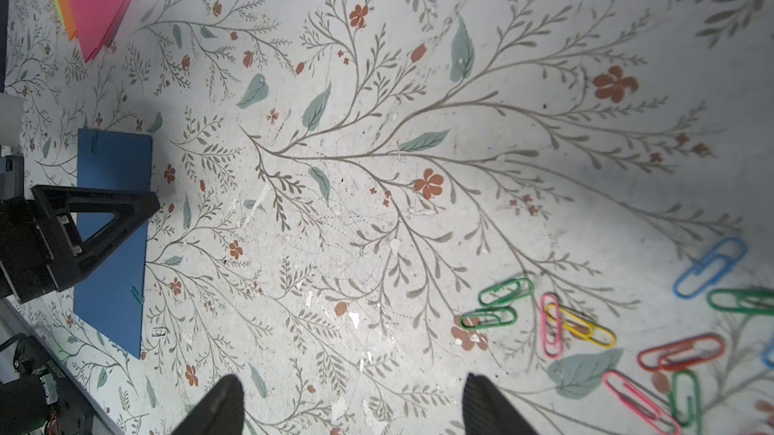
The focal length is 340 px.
1. For someone standing opposite the camera and facing it, is the green paperclip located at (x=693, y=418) to their right or left of the green clip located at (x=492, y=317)?
left
2. Would a hand coming straight in from the left edge of the frame pass the green paperclip's horizontal position before reaching the green clip's?
no
